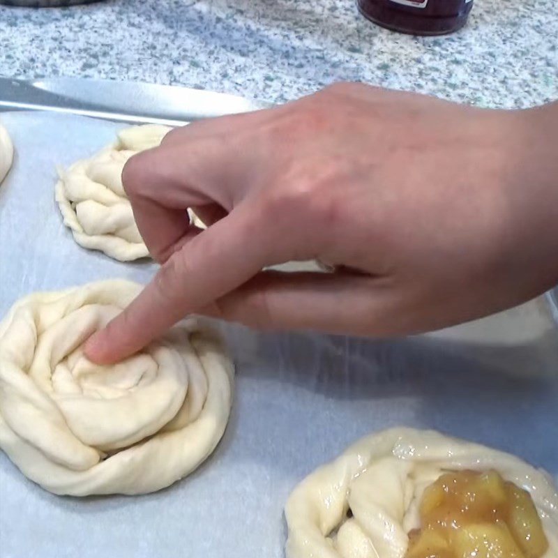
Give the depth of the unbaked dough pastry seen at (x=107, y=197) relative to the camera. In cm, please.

62.0

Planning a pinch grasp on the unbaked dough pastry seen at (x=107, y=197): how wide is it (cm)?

8.5

